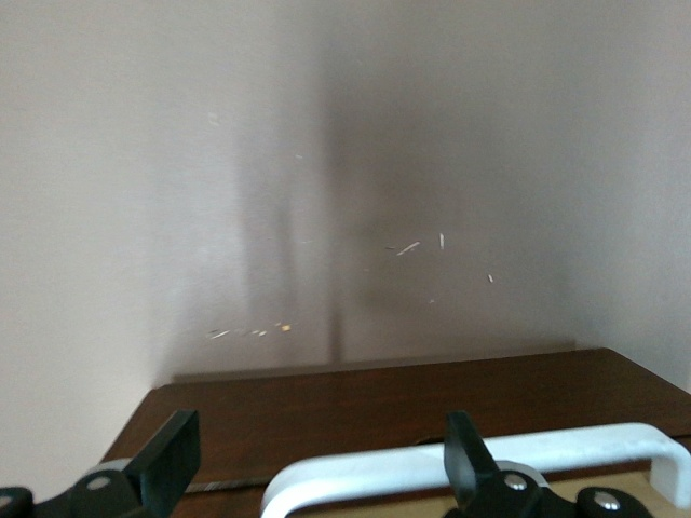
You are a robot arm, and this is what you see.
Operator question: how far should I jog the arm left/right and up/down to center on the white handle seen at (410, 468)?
Right by 0.033 m and down by 0.010 m.
